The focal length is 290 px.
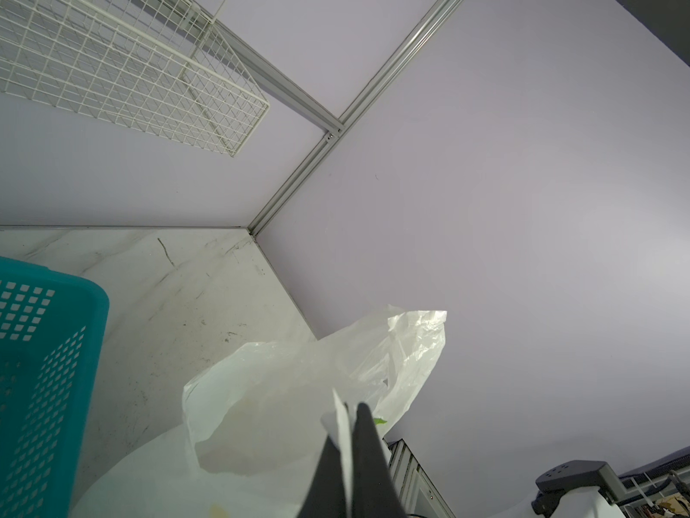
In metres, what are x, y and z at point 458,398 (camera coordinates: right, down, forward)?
(0.289, 0.331, 0.735)

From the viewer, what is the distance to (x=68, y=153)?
43.1 cm

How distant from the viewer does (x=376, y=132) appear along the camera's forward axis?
2.498 feet

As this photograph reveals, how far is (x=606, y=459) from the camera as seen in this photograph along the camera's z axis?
0.620 m

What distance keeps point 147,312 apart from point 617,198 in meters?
0.919

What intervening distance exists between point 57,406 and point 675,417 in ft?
3.302

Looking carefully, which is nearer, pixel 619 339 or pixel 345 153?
pixel 619 339

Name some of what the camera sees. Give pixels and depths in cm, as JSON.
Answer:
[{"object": "teal basket", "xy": [15, 358], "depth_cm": 36.2}]

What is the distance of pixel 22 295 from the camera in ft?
1.117

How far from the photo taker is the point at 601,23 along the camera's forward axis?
556mm

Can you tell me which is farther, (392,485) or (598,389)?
(598,389)

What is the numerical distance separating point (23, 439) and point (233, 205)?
1.872ft

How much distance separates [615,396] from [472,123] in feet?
2.096

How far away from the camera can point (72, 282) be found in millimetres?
358

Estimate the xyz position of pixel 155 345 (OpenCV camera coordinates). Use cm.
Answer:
(-31.1, 13.2, 49.3)

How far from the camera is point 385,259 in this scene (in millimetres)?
781

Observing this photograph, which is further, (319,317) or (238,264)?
(319,317)

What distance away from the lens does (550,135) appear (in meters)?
0.608
